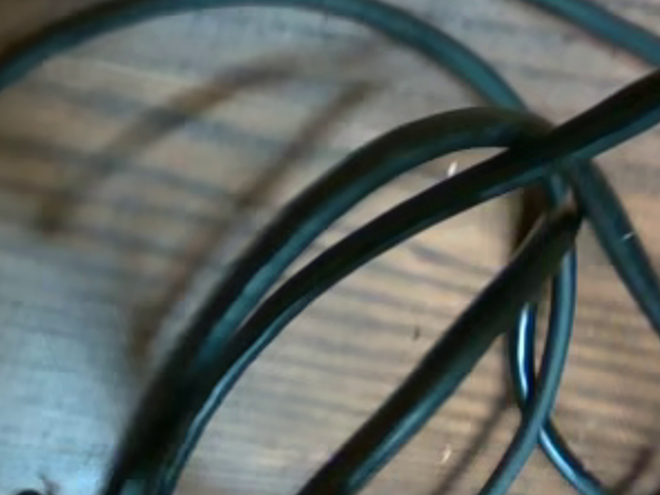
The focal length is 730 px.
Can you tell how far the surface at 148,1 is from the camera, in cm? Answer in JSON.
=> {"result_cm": 10.2}
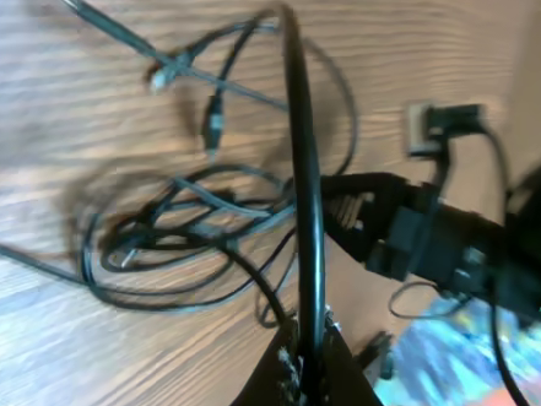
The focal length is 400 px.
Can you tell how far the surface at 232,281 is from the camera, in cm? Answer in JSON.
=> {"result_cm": 34.5}
